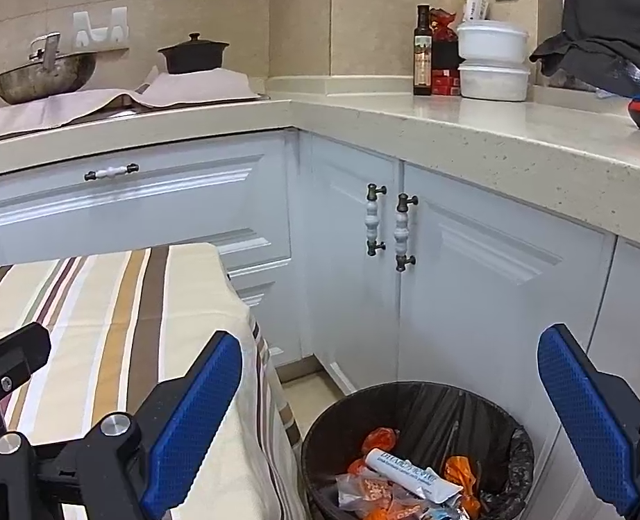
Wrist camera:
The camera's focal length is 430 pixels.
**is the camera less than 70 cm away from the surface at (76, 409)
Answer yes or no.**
Yes

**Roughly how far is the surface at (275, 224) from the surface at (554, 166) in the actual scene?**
About 743 mm

